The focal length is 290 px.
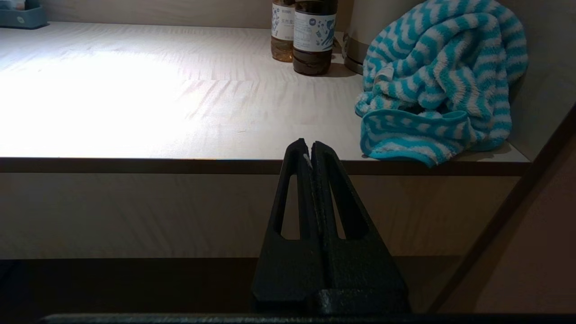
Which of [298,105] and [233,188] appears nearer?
[233,188]

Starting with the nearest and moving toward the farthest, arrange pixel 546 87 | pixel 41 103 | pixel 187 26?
1. pixel 546 87
2. pixel 41 103
3. pixel 187 26

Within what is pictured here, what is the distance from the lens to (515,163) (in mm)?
311

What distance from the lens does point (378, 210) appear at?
34.5 centimetres

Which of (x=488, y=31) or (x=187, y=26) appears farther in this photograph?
(x=187, y=26)

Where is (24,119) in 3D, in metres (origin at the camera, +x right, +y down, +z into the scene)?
(-0.302, -0.051, 0.331)

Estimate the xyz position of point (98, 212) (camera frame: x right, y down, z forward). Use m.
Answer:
(-0.213, 0.055, 0.324)

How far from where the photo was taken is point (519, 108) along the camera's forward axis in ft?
1.066

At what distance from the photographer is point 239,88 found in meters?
0.423

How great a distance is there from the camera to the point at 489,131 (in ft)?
0.992

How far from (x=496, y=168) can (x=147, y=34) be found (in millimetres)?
679

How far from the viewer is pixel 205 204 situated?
325 millimetres

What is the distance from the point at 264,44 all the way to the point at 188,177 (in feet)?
1.320

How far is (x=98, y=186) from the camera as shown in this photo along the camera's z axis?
30.3cm

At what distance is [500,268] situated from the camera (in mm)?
380

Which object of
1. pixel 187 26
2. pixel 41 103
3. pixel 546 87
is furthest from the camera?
pixel 187 26

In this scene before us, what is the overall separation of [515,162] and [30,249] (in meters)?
0.573

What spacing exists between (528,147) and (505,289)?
192mm

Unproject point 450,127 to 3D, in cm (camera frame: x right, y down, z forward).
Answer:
(15.5, -3.5, 27.6)

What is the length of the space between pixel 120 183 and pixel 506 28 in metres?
0.433

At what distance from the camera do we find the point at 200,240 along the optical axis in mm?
362

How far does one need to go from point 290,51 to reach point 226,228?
325 millimetres

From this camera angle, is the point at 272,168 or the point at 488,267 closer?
the point at 272,168
